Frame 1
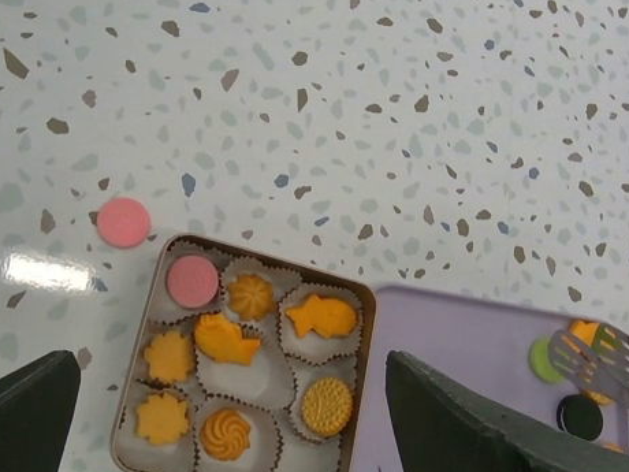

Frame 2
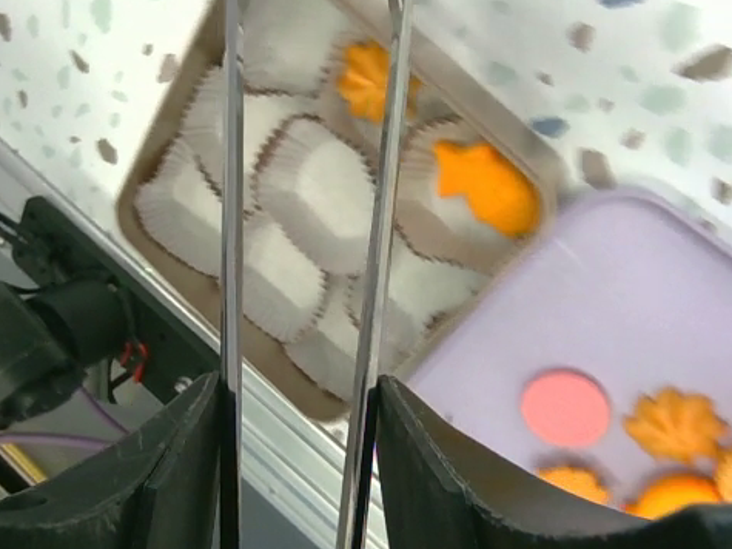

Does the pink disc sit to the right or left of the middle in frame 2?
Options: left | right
right

